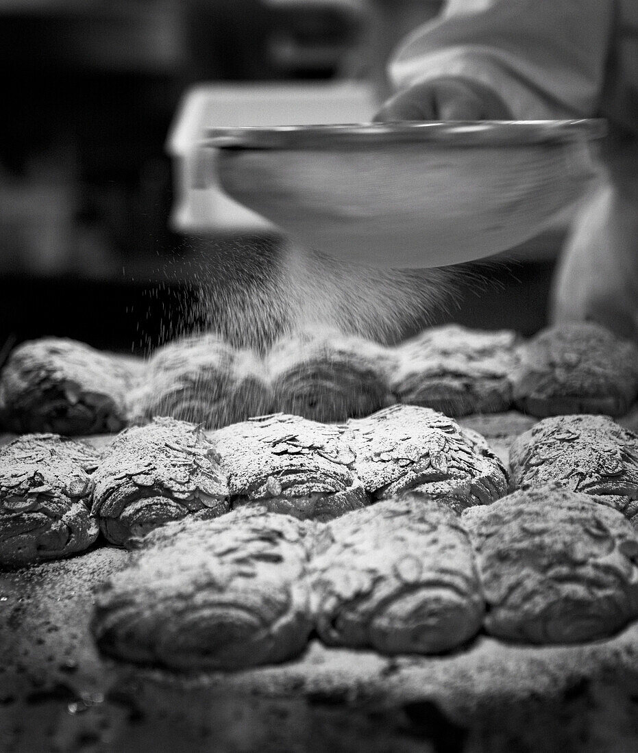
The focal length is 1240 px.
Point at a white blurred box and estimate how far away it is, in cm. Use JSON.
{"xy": [239, 114], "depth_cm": 91.0}
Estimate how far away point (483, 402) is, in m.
0.569
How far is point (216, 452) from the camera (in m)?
0.470
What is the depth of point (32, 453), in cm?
46.4
